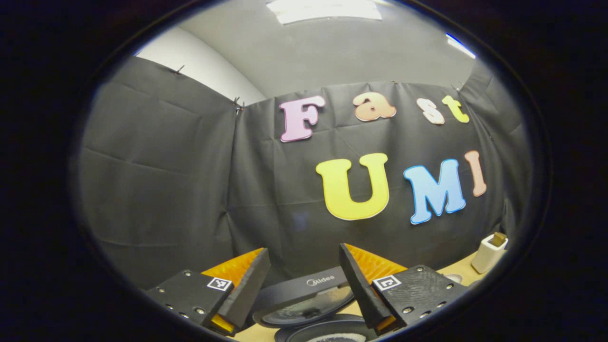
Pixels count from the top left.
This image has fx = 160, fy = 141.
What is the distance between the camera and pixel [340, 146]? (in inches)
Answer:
Close to 29.7 in.
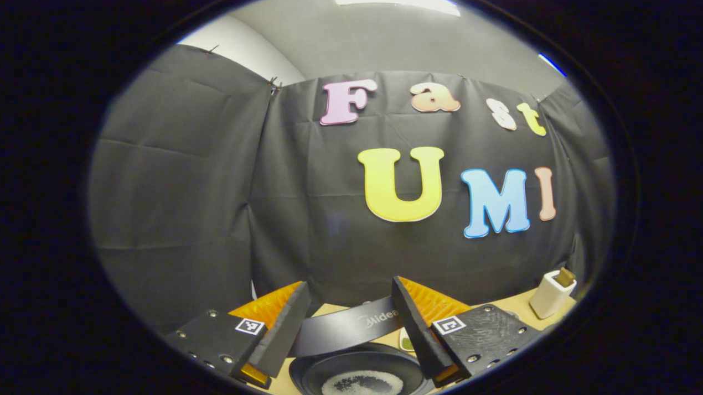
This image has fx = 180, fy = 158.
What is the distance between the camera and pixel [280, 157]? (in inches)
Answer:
Close to 31.2 in.
